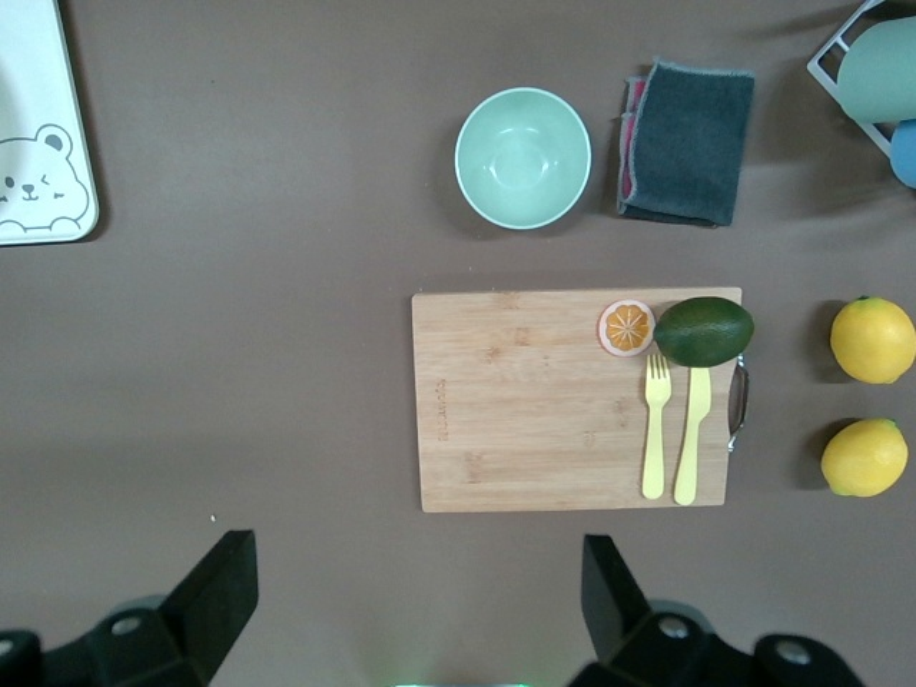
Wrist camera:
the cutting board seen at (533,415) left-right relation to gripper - right
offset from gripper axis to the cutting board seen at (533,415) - 0.089 m right, 0.060 m down
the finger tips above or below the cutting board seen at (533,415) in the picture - below
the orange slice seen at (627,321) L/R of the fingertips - right
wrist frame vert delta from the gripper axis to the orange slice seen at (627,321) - 0.039 m up
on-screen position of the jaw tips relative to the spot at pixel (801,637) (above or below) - above
